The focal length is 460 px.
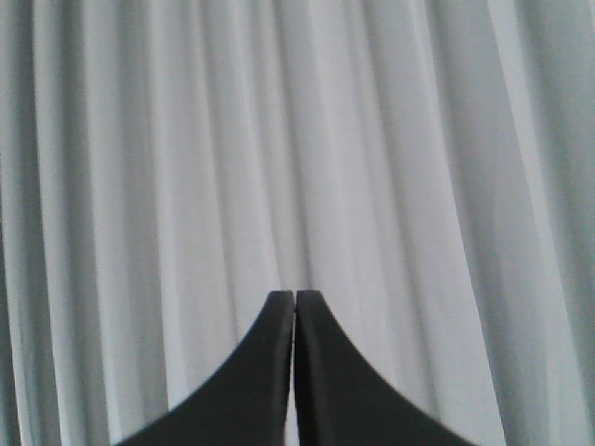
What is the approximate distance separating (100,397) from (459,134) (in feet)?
2.51

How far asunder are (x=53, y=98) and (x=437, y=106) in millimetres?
653

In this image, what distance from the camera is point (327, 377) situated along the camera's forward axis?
74mm

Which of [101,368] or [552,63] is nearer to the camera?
[552,63]

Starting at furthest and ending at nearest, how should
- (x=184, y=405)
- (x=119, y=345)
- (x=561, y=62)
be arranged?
1. (x=119, y=345)
2. (x=561, y=62)
3. (x=184, y=405)

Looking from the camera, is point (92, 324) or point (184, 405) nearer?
point (184, 405)

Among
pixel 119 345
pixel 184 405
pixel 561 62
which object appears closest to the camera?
pixel 184 405

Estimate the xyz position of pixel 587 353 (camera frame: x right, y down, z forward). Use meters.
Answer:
(0.470, 0.227, 0.741)

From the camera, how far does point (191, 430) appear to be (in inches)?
2.28

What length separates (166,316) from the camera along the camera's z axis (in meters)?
0.78

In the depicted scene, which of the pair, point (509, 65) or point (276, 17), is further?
point (276, 17)

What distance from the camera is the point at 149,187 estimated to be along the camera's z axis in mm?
799

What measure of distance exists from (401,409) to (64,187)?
0.85m

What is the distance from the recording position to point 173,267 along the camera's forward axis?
30.68 inches

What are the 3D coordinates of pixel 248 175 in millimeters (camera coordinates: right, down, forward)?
(-77, -63, 772)

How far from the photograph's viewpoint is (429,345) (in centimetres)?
74.7

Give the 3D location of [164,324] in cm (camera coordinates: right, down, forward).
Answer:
(-22.5, 19.4, 79.2)

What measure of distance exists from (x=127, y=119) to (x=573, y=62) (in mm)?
729

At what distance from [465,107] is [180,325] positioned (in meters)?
0.60

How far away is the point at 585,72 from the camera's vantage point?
27.83 inches

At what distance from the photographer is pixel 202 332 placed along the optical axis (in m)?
0.78

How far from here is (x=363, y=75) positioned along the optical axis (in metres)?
0.77

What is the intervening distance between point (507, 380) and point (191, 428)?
2.685ft
